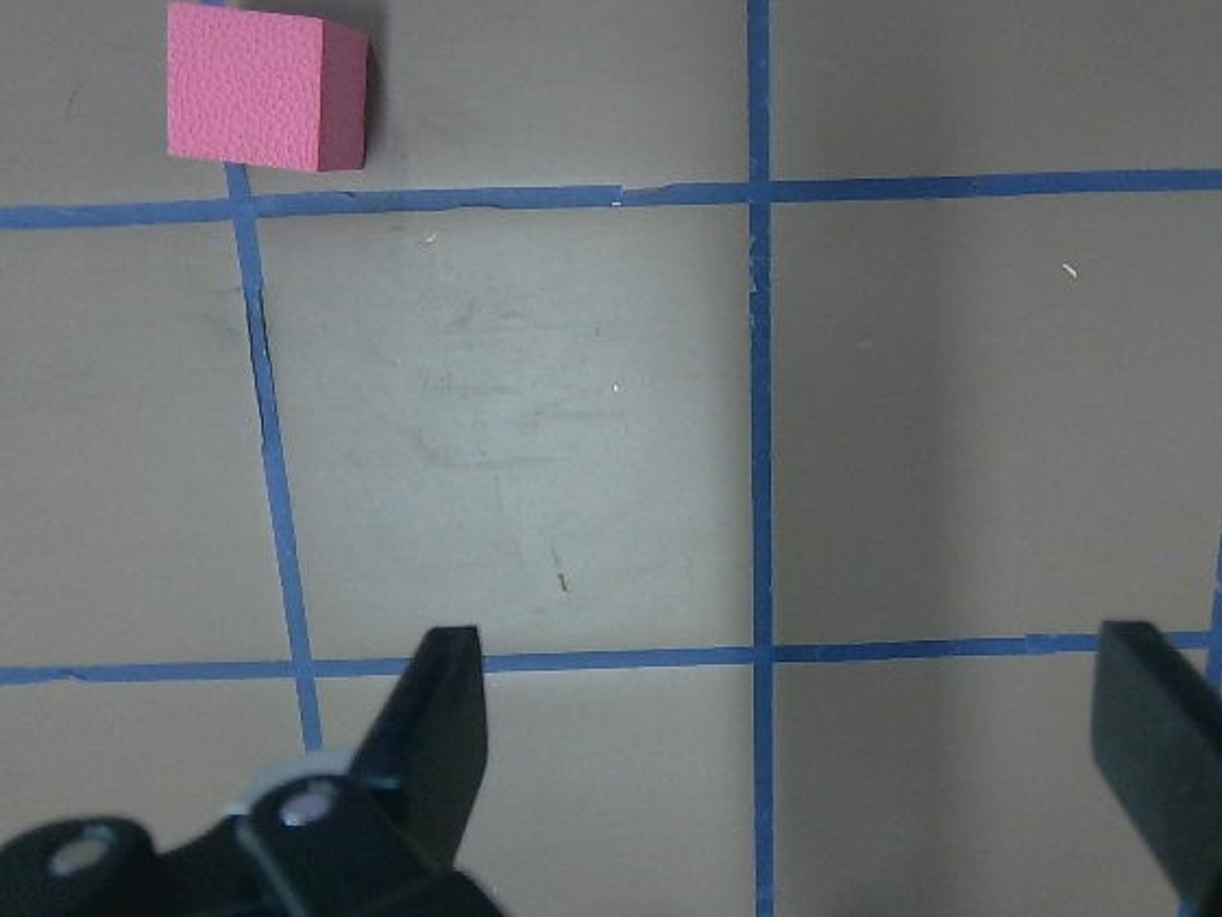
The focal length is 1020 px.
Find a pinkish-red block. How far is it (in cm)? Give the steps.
Pixel: (269, 88)
Edge pixels: (169, 78), (364, 100)
Span in the image = √((364 - 169)² + (100 - 78)²) = 196 px
Real span ≈ 7.7 cm
Distance = focal length · real span / span in the image = 1020 · 7.7 / 196 = 40.1 cm
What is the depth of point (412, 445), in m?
0.507
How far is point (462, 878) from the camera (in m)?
0.080
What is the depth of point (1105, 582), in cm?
53.3
